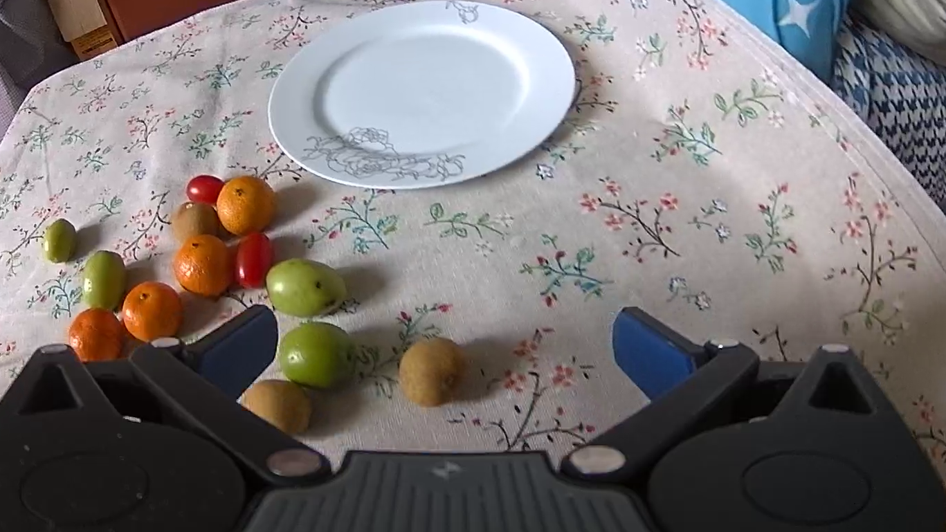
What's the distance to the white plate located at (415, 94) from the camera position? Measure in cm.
34.2
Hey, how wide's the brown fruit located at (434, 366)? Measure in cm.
2.5
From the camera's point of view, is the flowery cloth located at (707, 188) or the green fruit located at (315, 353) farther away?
flowery cloth
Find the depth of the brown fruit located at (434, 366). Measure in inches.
7.5
